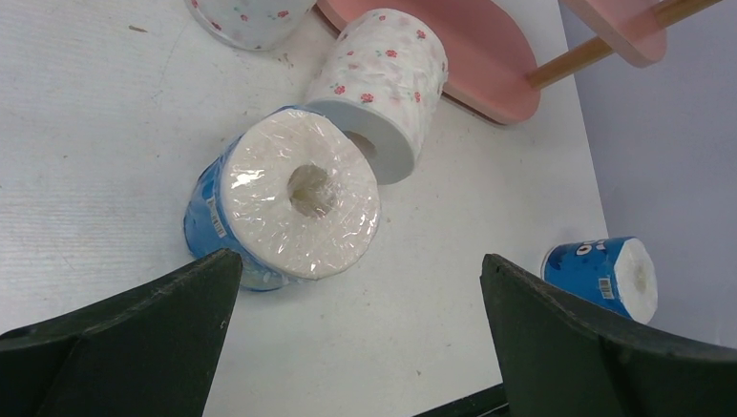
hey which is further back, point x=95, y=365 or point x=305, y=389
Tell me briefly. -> Between point x=95, y=365 and point x=305, y=389, the more distant from the lens is point x=305, y=389.
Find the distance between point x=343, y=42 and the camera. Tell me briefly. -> The range from the camera to point x=343, y=42 is 14.0 in.
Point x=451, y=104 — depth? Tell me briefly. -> Point x=451, y=104 is at a depth of 20.9 in.
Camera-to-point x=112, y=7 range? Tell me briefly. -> Along the camera's viewing axis, point x=112, y=7 is 12.5 in out.
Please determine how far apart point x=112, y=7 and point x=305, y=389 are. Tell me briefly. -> The 3D distance between point x=112, y=7 and point x=305, y=389 comes to 13.3 in.
